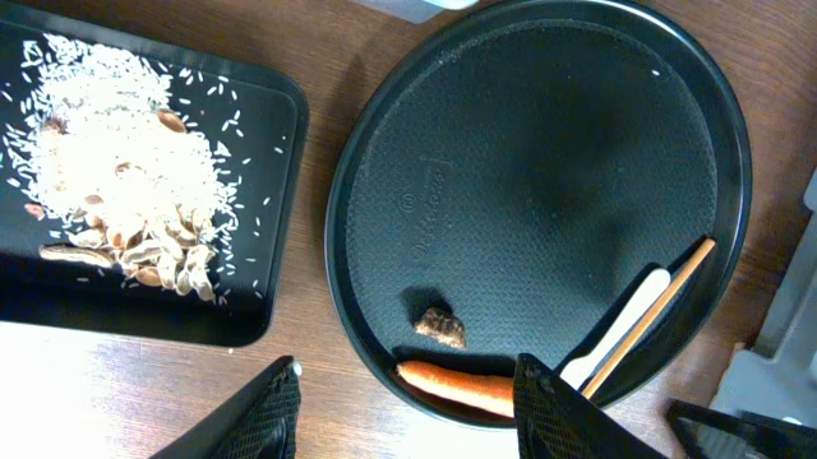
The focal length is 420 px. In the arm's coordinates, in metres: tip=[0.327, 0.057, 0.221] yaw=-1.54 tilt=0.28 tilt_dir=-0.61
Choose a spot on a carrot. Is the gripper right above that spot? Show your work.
Carrot: at (478, 390)
Going straight down, the gripper lands at: (357, 206)
Gap right in the image ~ 0.097 m
Gap up in the image ~ -0.155 m
Image right, in the arm's axes = (cos(yaw), sin(yaw)) = (cos(-1.54), sin(-1.54)) = (0.031, -1.000)
Image up, in the arm's axes = (-sin(yaw), cos(yaw)) = (1.000, 0.031)
Move = gap right * image right + gap up * image up = 0.097 * (0.031, -1.000) + (-0.155) * (1.000, 0.031) = (-0.152, -0.102) m
Goal = tip + move = (0.327, 0.057) + (-0.152, -0.102) = (0.175, -0.045) m
Distance to move = sqrt((-0.152)**2 + (-0.102)**2) = 0.183 m
Lined up (within 0.02 m)? 0.183 >= 0.02, so no
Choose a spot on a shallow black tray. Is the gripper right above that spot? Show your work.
Shallow black tray: at (545, 166)
Going straight down, the gripper lands at: (357, 206)
Gap right in the image ~ 0.150 m
Gap up in the image ~ 0.030 m
Image right, in the arm's axes = (cos(yaw), sin(yaw)) = (cos(-1.54), sin(-1.54)) = (0.031, -1.000)
Image up, in the arm's axes = (-sin(yaw), cos(yaw)) = (1.000, 0.031)
Move = gap right * image right + gap up * image up = 0.150 * (0.031, -1.000) + 0.030 * (1.000, 0.031) = (0.035, -0.149) m
Goal = tip + move = (0.327, 0.057) + (0.035, -0.149) = (0.362, -0.092) m
Distance to move = sqrt(0.035**2 + (-0.149)**2) = 0.153 m
Lined up (within 0.02 m)? 0.153 >= 0.02, so no
